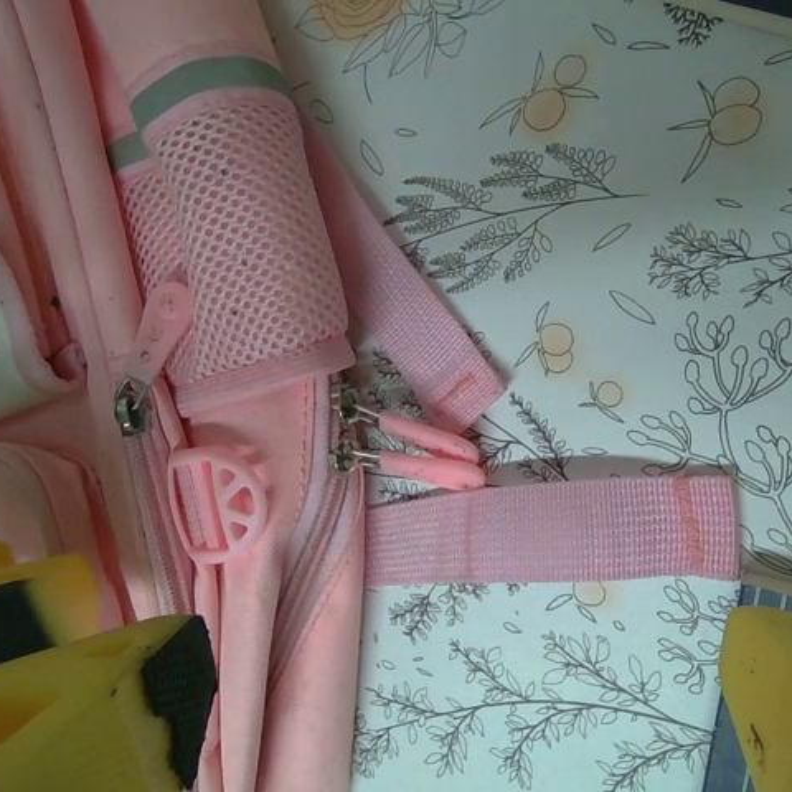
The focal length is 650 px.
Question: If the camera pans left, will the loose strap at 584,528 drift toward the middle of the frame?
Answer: no

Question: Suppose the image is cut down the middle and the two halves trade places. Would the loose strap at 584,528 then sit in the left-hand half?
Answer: yes

